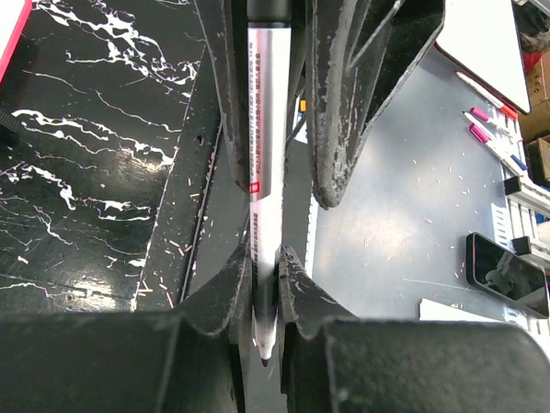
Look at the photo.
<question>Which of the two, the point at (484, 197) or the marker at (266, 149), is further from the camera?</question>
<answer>The point at (484, 197).</answer>
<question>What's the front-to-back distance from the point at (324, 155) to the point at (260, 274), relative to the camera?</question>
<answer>0.03 m.</answer>
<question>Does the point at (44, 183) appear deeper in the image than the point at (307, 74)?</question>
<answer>Yes.</answer>
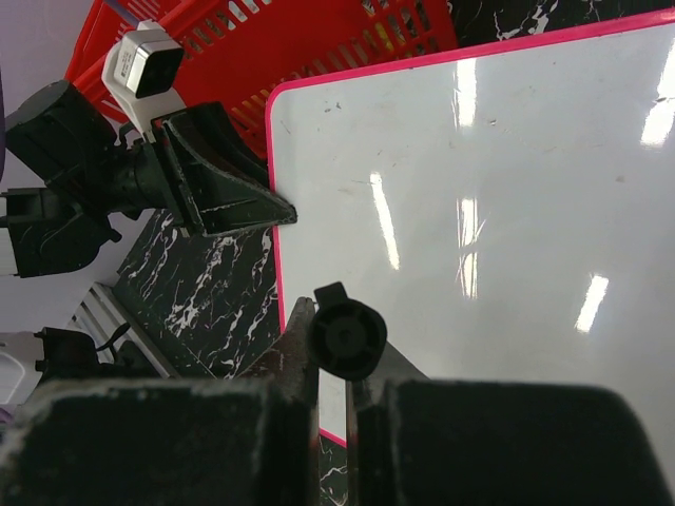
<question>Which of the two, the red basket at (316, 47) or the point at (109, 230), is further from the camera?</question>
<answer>The red basket at (316, 47).</answer>
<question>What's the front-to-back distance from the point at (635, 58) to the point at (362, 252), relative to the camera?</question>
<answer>0.11 m.</answer>
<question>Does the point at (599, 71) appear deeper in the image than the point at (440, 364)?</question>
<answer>No.</answer>
